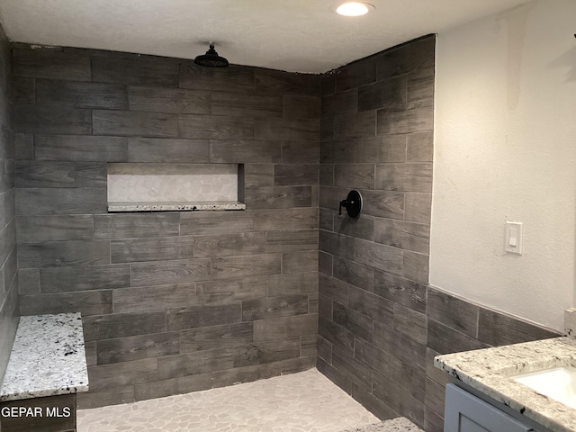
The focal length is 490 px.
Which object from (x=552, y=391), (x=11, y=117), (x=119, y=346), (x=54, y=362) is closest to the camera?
(x=552, y=391)

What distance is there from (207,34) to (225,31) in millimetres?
112

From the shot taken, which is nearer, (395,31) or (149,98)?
(395,31)

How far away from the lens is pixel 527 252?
6.70 feet

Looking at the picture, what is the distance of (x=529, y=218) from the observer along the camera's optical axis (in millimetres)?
2029

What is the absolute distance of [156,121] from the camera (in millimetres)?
3137

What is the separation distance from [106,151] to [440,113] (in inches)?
77.5

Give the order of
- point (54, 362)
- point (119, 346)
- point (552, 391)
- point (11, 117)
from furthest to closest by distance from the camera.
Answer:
point (119, 346) > point (11, 117) > point (54, 362) > point (552, 391)

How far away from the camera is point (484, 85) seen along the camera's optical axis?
7.38 feet

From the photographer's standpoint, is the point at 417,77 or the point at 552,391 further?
the point at 417,77

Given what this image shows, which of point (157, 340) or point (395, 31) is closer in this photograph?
point (395, 31)

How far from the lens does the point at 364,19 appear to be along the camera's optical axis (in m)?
2.29

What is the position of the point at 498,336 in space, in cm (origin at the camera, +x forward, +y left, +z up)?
(216, -92, -53)

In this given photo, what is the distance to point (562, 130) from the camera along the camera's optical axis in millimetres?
1884

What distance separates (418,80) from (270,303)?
1.83 m

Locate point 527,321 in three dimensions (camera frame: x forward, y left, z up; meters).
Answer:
(2.03, -0.99, -0.44)

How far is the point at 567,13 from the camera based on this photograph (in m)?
1.86

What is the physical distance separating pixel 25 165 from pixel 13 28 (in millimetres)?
759

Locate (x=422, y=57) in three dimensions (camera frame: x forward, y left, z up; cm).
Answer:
(261, -71, 84)

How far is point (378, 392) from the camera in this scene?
3.02 metres

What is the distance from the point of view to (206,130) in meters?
3.27

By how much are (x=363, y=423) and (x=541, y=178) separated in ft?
5.91

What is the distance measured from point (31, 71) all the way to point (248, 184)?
1.47m
